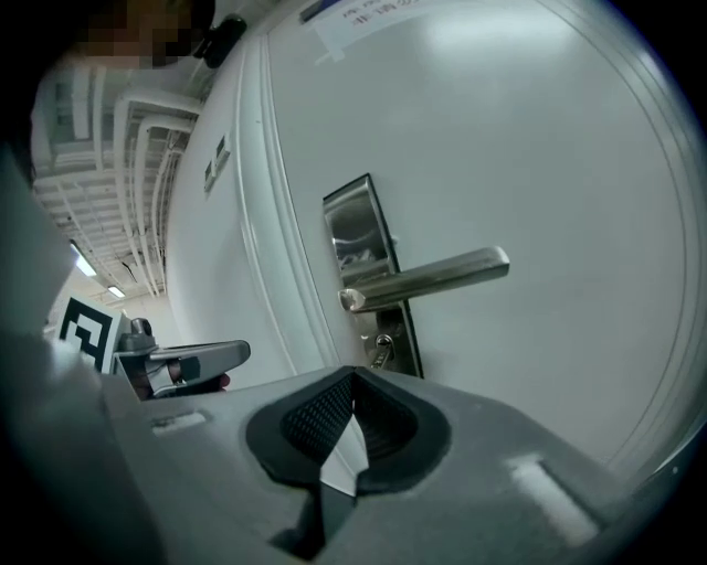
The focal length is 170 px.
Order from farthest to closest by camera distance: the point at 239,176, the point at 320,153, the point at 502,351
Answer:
the point at 239,176 > the point at 320,153 > the point at 502,351

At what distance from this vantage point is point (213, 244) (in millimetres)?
410

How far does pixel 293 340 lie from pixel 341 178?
0.818 feet

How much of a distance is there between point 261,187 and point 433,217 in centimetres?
27.1

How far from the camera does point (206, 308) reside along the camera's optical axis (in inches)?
23.60

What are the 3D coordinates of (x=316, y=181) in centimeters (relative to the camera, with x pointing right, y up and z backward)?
(-5.1, 13.5, -20.2)

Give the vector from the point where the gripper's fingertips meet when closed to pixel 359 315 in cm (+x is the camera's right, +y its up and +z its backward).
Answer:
(1.3, 1.3, -9.3)

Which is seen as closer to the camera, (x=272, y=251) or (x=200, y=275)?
(x=272, y=251)

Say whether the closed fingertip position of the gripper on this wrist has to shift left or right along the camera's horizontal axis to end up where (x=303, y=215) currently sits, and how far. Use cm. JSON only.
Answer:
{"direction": "left", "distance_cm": 6.6}

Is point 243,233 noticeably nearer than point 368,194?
No

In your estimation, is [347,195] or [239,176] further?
[239,176]

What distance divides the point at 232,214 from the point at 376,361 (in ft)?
1.361

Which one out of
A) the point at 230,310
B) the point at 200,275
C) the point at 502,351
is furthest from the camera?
the point at 200,275

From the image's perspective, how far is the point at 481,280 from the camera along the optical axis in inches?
3.38

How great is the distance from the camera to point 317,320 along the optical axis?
242 mm

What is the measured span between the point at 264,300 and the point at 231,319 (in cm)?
28.8

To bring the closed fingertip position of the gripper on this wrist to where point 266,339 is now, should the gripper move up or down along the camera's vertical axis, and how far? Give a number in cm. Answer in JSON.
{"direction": "down", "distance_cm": 7.2}

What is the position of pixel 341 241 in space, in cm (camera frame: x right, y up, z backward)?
(-1.5, 4.8, -19.3)

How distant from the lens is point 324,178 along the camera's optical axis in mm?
196

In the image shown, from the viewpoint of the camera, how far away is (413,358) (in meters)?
0.173

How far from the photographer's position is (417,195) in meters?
0.150

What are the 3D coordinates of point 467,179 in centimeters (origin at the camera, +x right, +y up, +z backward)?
(10.5, 9.6, -12.3)

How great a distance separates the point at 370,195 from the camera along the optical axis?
16.6 cm

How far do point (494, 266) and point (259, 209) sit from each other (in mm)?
312

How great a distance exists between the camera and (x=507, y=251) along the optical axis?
11.9cm

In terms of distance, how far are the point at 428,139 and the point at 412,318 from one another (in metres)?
0.190

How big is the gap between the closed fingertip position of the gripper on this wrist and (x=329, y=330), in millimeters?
136
